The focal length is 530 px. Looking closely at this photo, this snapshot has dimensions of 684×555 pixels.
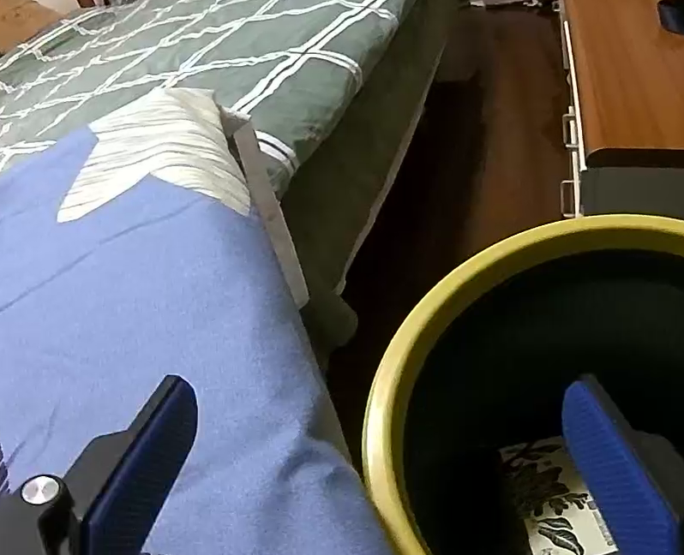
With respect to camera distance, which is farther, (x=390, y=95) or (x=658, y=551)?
(x=390, y=95)

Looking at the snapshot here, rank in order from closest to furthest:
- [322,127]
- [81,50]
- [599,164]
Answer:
1. [599,164]
2. [322,127]
3. [81,50]

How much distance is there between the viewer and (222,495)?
15.0cm

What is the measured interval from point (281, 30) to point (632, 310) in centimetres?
101.2

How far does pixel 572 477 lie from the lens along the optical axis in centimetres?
29.9

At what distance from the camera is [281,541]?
0.445 feet

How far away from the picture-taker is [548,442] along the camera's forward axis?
0.334 metres

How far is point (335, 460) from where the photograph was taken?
0.161m

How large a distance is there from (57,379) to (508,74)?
2156 millimetres

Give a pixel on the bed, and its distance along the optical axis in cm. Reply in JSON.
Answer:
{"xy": [213, 45], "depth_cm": 113.9}

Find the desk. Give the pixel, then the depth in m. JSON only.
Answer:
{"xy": [641, 45], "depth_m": 0.639}

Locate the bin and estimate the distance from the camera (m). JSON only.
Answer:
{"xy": [555, 234], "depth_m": 0.254}

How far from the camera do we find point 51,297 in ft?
0.815

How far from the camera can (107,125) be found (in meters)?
0.350

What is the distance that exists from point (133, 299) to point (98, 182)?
127 millimetres

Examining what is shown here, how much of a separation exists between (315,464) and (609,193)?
489mm

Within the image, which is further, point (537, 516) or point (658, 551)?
point (537, 516)

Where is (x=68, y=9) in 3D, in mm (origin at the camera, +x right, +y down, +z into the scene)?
(-1557, -1450, 2370)

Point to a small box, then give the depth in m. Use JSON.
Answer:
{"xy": [555, 534], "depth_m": 0.261}

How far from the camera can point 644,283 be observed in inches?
9.99

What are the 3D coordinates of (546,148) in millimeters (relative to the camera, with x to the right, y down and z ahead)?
(678, -426, 1625)
